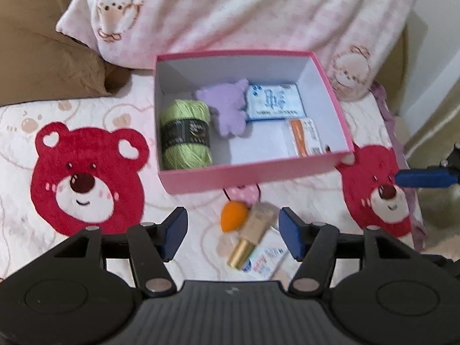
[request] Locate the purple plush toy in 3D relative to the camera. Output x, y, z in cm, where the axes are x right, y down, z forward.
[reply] (-1.0, -9.6, 43.4)
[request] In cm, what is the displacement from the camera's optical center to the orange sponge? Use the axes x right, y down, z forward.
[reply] (0.6, 8.7, 36.6)
